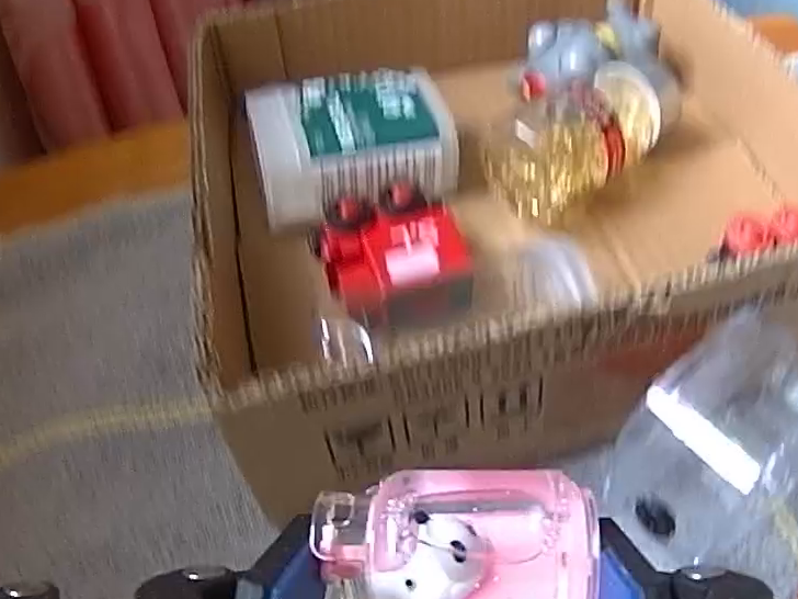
Does the red toy at (396,260) fit in 2 centimeters of space side to side? Return a boolean.
Answer: False
Would you say the cardboard box at (493,388) or the red toy at (396,260) is farther from the camera?
Answer: The red toy.
